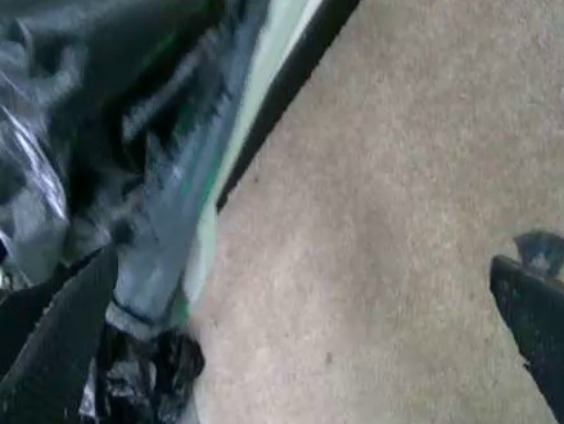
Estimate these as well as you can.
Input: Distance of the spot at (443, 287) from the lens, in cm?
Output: Approximately 49.7cm
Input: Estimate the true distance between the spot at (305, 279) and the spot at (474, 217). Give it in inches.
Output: Approximately 10.4in
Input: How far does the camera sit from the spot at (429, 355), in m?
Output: Approximately 0.502m
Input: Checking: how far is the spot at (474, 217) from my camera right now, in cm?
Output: Approximately 48.0cm
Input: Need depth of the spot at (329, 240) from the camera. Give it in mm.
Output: Approximately 630mm
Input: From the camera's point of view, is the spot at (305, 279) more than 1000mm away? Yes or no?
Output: No
